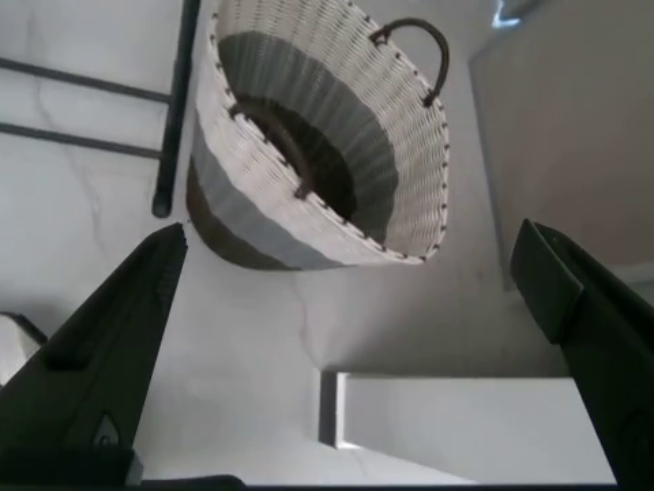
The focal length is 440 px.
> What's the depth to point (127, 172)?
About 937 millimeters
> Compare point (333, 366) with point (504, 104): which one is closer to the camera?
Point (333, 366)
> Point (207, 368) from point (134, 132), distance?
About 536 millimeters
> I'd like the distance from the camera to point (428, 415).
About 676 millimeters
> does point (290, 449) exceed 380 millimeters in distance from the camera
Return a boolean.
True
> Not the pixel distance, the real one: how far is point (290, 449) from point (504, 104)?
About 1127 millimeters
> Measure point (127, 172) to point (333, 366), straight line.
About 624 millimeters
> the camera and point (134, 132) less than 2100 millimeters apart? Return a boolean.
True
